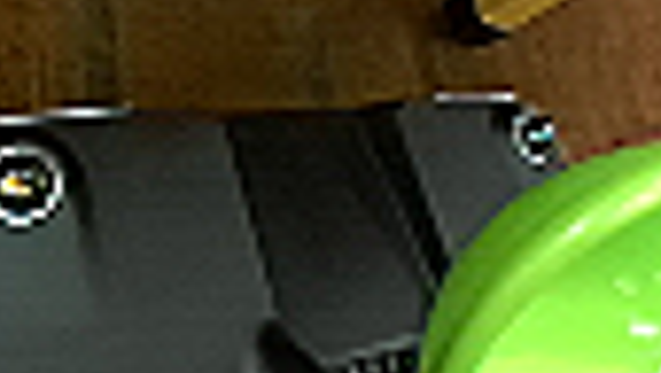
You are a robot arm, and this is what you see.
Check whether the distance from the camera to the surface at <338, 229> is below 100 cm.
yes
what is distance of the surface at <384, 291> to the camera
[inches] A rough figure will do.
Its depth is about 25 in.
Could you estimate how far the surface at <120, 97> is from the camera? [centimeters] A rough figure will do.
About 83 cm from the camera.
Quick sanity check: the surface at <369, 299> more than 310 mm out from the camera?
yes
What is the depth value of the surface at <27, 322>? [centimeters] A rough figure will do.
The depth is 45 cm.
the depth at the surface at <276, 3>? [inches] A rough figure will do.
Close to 40 in.
